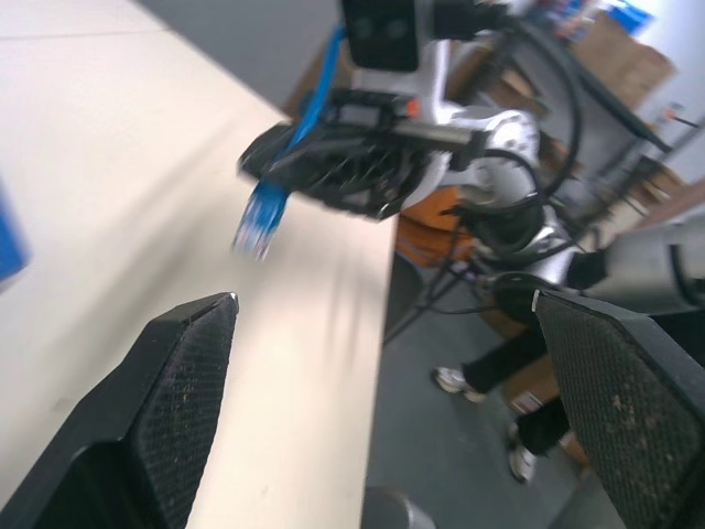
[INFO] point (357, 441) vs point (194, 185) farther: point (194, 185)
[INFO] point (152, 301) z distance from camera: 27.1 cm
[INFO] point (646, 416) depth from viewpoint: 6.5 cm
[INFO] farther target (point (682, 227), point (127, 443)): point (682, 227)
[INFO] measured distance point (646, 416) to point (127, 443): 7.4 cm
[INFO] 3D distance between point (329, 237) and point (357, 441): 22.7 cm
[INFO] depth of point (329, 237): 46.4 cm
